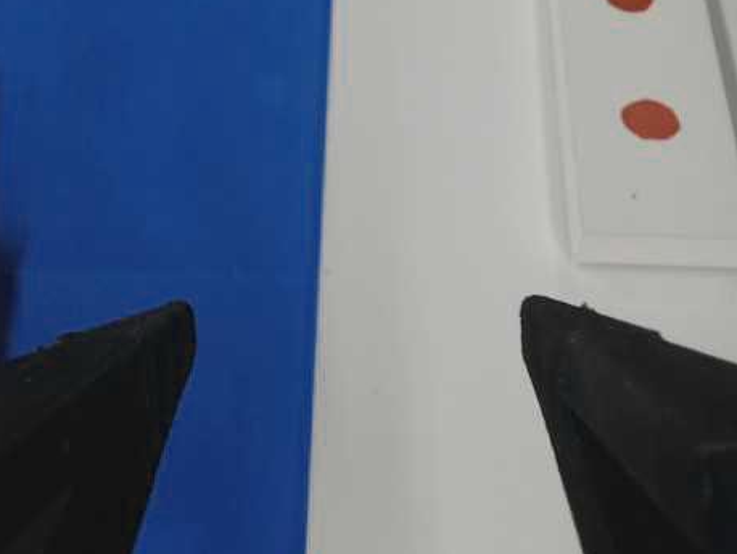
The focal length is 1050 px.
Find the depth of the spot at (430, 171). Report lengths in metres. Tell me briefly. It's roughly 0.36 meters from the lens.
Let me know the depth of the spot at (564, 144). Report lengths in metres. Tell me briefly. Close to 0.35 meters.
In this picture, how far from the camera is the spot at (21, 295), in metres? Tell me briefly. Depth: 0.34 meters.
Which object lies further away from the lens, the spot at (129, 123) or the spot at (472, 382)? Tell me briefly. The more distant is the spot at (129, 123).
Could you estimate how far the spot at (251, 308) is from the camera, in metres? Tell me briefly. It's about 0.34 meters away.
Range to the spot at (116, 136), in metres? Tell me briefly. It's about 0.38 meters away.
